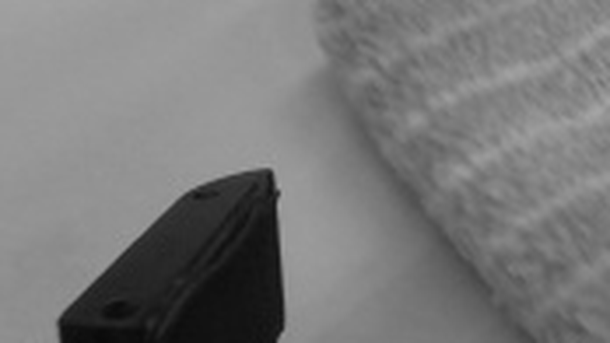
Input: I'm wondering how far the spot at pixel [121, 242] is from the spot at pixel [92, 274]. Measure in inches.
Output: ~0.3 inches
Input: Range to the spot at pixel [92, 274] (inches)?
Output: ~6.0 inches
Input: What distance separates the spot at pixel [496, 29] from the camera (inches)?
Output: ~6.2 inches
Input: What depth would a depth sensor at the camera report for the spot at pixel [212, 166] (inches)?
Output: ~6.3 inches
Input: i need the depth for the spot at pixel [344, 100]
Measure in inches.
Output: ~6.6 inches
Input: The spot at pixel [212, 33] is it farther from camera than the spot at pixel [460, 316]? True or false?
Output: true
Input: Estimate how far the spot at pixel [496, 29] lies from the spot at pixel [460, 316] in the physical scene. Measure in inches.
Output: ~2.4 inches
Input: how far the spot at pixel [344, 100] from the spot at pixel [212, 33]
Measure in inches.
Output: ~1.3 inches
